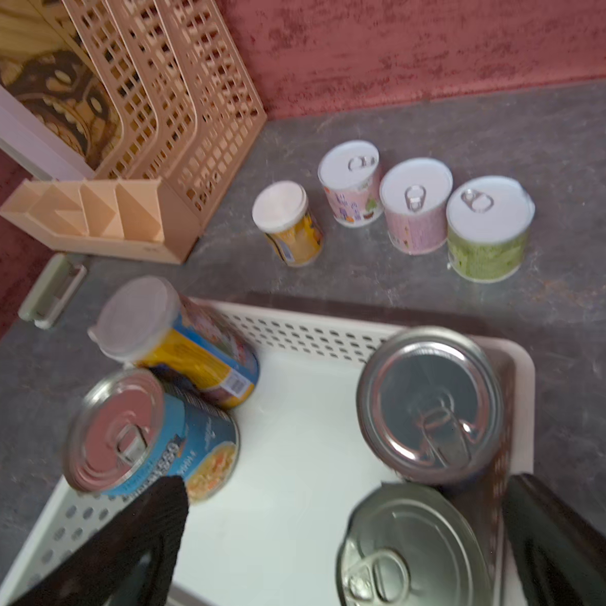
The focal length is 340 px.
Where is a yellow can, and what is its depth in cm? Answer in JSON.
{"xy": [156, 331], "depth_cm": 25.1}
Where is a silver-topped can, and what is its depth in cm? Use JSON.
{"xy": [428, 399], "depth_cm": 20.5}
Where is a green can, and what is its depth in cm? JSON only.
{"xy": [490, 207], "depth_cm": 32.2}
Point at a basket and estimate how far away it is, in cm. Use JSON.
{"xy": [197, 69], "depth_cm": 49.7}
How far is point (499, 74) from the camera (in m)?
0.501
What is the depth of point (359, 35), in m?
0.509
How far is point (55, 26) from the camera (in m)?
0.493
